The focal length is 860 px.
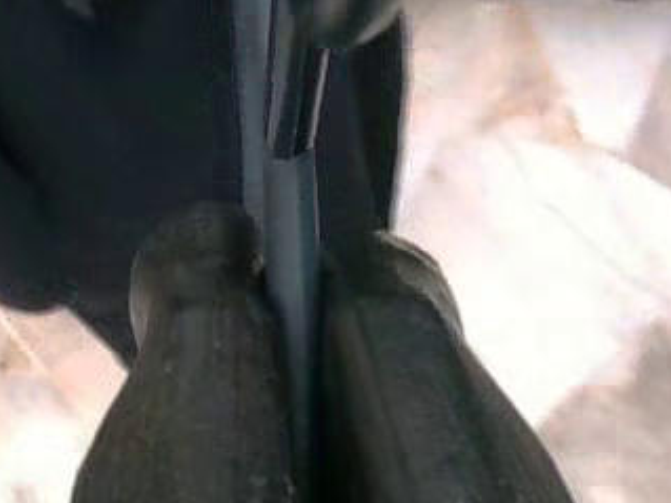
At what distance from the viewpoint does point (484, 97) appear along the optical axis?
1.105m

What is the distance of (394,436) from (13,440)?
88.8 centimetres

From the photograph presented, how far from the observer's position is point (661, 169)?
101.8 cm

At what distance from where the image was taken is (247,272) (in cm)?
7.7

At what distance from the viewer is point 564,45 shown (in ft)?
3.768

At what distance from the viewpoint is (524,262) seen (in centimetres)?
95.9

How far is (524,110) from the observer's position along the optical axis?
3.567ft

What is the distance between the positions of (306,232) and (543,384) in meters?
0.832

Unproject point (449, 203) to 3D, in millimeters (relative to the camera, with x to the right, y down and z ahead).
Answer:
(129, -57, 1011)

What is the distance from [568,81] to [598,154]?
12.7cm

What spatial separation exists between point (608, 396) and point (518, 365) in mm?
87

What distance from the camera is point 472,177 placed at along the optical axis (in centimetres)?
103.1

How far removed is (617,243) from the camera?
0.964 m

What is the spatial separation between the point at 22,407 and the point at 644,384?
633 millimetres

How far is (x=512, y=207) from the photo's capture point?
1.000 metres

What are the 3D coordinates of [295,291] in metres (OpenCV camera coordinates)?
(-0.004, 0.004, 0.076)

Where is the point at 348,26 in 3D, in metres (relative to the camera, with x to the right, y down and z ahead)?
(0.001, -0.019, 0.071)

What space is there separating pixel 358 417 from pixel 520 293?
0.894 meters
